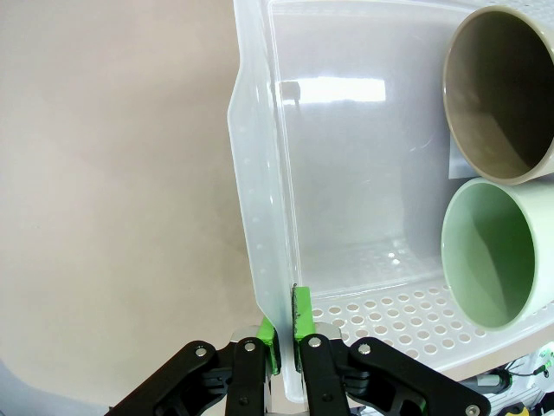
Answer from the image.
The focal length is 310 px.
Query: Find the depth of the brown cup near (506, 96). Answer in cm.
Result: It's 16.4 cm away.
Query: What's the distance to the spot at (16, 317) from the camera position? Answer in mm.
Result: That's 239 mm.
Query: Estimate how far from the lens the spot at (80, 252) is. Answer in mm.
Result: About 210 mm.
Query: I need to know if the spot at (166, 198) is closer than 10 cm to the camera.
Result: no
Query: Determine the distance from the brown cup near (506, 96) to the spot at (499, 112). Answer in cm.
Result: approx 1.4 cm
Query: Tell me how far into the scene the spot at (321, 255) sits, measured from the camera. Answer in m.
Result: About 0.217 m from the camera.
